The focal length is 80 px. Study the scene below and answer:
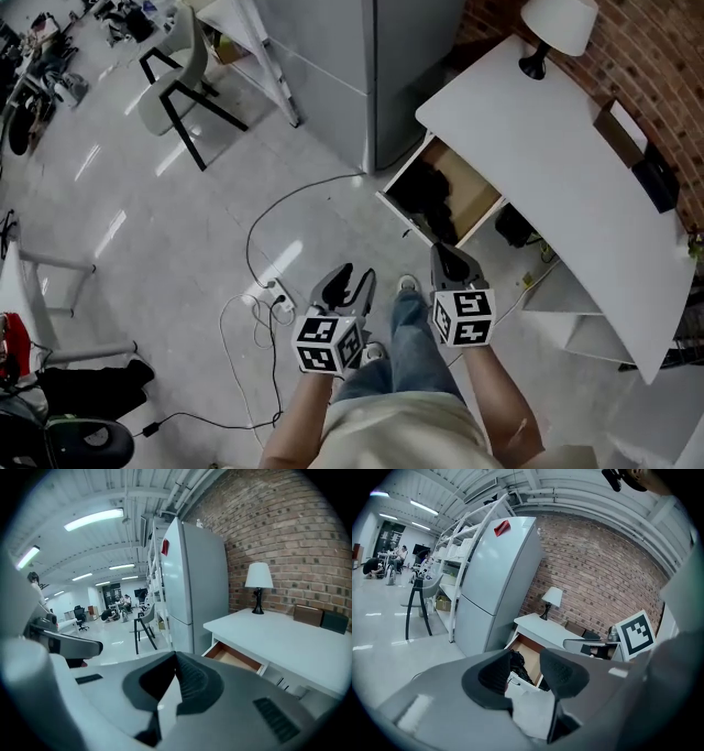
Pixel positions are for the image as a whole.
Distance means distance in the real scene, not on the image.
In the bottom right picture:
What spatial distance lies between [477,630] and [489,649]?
0.249 metres

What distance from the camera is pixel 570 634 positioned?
0.751 m

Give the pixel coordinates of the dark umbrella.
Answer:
[515,660]

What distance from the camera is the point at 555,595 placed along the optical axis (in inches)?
32.54

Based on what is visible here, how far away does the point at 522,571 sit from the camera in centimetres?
71.2

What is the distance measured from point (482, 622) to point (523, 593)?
56.0cm

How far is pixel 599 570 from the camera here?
817mm

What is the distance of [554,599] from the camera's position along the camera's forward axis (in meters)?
0.823

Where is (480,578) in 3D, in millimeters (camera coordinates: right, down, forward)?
(-377, -247, 612)

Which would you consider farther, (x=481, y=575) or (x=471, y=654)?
(x=471, y=654)

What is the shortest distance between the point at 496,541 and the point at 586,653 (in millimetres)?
858

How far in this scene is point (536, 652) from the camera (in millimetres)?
649

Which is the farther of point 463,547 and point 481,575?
point 463,547

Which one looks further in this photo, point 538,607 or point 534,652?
point 538,607

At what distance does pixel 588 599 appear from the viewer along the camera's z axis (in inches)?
34.87

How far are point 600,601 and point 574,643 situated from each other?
1071 mm

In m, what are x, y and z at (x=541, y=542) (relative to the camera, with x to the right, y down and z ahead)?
(0.229, -0.999, 1.045)

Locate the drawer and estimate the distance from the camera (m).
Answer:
(529, 651), 0.644 m

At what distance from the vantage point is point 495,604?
58.1 cm
